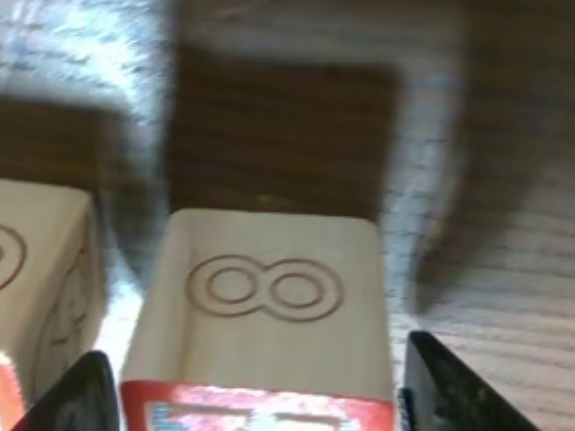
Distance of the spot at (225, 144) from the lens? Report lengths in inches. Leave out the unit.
3.5
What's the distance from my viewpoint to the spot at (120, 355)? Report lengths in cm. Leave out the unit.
11.5
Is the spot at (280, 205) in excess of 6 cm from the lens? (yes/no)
Yes
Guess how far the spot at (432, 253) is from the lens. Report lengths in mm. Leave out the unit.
98
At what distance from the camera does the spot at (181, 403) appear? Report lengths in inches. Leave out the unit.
2.9
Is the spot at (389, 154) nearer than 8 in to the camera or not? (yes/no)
Yes
